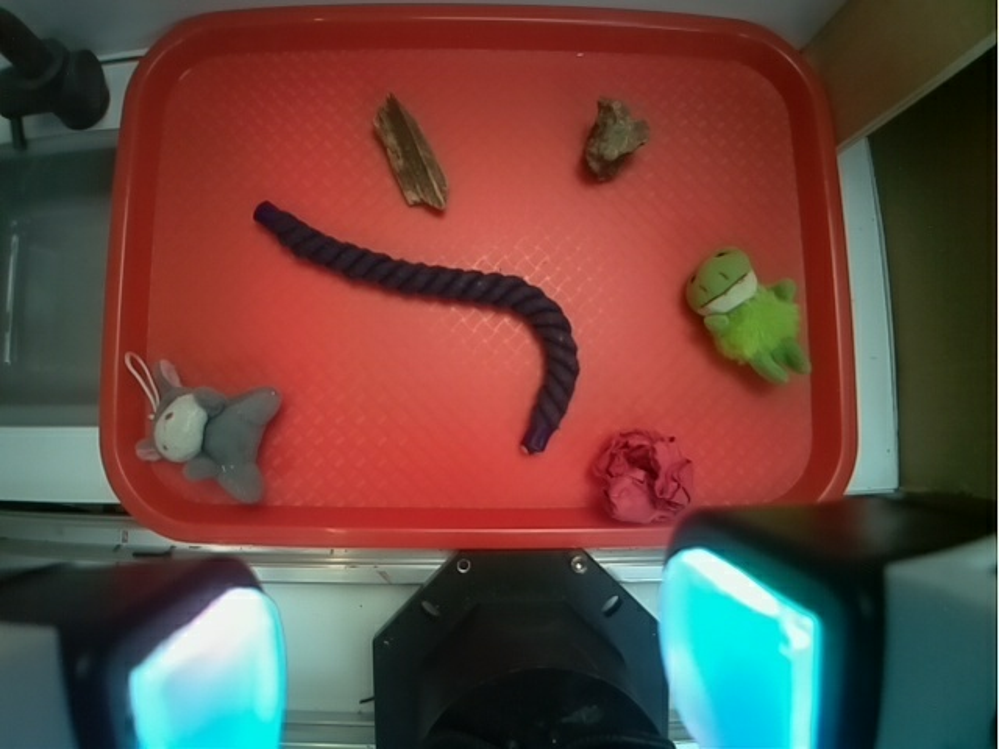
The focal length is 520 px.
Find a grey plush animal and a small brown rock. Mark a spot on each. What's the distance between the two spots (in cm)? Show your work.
Grey plush animal: pixel (209, 431), depth ≈ 25.5 cm
Small brown rock: pixel (617, 138), depth ≈ 26.5 cm
Gap in the image plane ≈ 25.8 cm
Depth gap = 26.5 - 25.5 = 1.0 cm
Total distance = √(gap in the image plane² + depth gap²) = √(25.8² + 1.0²) = 25.8 cm
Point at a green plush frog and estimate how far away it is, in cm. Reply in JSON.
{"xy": [748, 315], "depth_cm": 26.7}
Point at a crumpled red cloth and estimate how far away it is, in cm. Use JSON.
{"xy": [643, 476], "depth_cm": 26.3}
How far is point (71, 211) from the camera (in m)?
0.285
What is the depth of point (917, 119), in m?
0.263
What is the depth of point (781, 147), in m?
0.292
